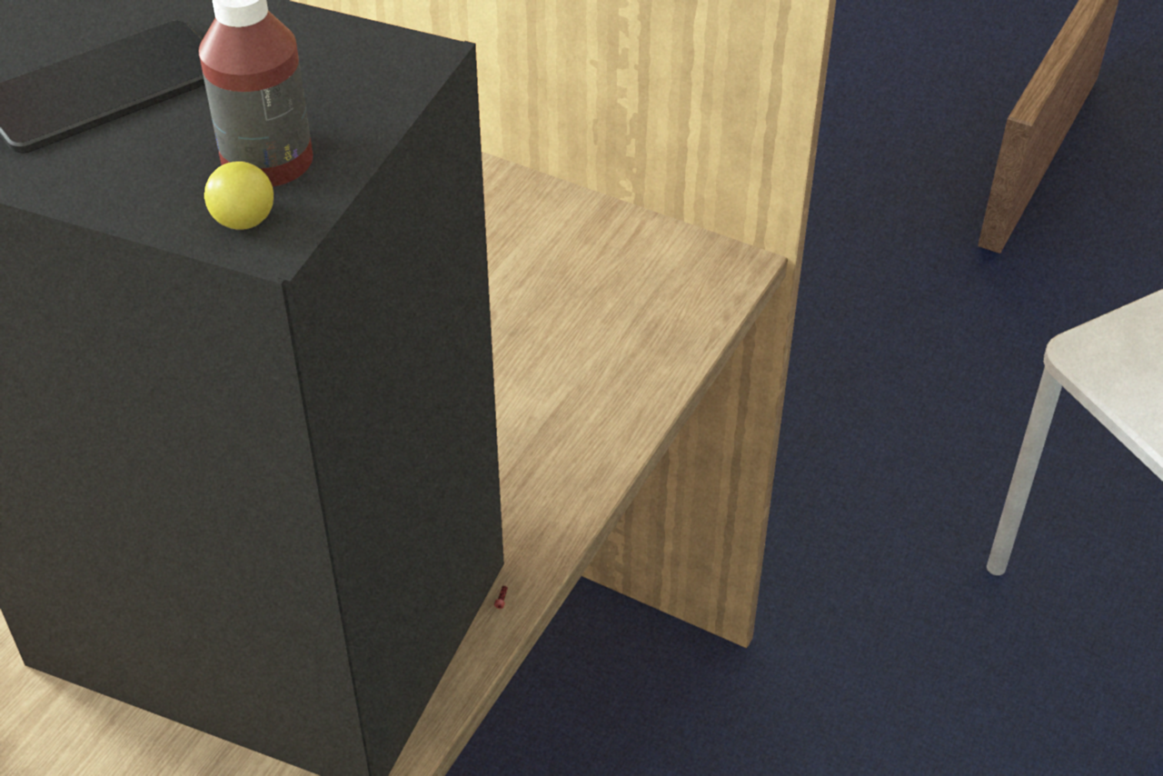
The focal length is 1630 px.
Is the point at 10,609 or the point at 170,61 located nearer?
the point at 170,61

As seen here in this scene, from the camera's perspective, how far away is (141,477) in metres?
1.151

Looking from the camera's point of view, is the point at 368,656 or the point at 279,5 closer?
the point at 279,5

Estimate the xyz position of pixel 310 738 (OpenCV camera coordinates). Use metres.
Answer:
(-0.221, 0.285, 1.330)

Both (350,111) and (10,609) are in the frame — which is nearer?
(350,111)

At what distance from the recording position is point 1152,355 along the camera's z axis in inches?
83.64

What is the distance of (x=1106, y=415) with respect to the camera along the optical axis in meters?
2.061

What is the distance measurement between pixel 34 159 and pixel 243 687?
1.597 ft

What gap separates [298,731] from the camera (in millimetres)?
1330

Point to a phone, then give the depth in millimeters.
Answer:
(99, 85), 1063 millimeters

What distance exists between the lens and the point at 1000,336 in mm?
2807

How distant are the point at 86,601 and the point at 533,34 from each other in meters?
0.815

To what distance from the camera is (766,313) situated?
6.226 feet

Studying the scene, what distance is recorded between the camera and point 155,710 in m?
1.406

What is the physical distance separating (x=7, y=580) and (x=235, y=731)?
22.5cm

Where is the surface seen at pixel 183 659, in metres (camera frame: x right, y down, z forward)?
(-0.321, 0.219, 1.319)

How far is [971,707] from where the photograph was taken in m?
2.291

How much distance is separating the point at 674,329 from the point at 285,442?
75.7 centimetres

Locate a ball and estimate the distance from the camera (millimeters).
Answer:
[239, 195], 948 millimeters
